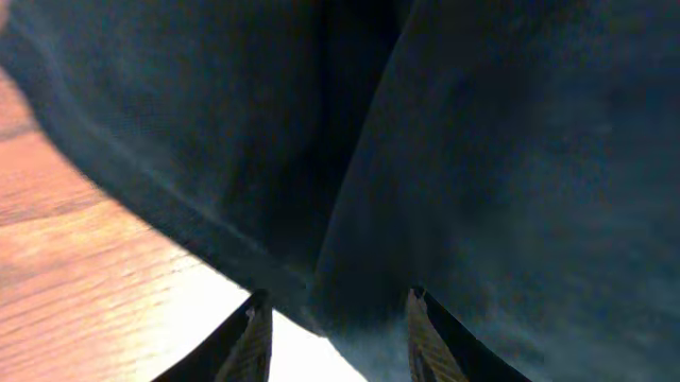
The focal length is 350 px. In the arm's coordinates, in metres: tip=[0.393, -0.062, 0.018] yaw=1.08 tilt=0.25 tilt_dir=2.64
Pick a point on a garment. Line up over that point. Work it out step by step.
Garment: at (372, 148)
Spot straight below the gripper: (336, 270)
Gap right in the image ≈ 0.012 m
Gap up in the image ≈ 0.044 m
Image right, in the arm's axes = (cos(yaw), sin(yaw)) = (cos(1.08), sin(1.08)) = (0.471, 0.882)
Image up, in the arm's axes = (-sin(yaw), cos(yaw)) = (-0.882, 0.471)
Move = gap right · image right + gap up · image up = 0.012 · (0.471, 0.882) + 0.044 · (-0.882, 0.471) = (-0.033, 0.031) m
Goal = tip + move = (0.393, -0.062) + (-0.033, 0.031) = (0.360, -0.031) m
Length of the move = √((-0.033)² + 0.031²) = 0.045 m
Lined up to begin with (within 0.02 m)? 0.045 ≥ 0.02, so no
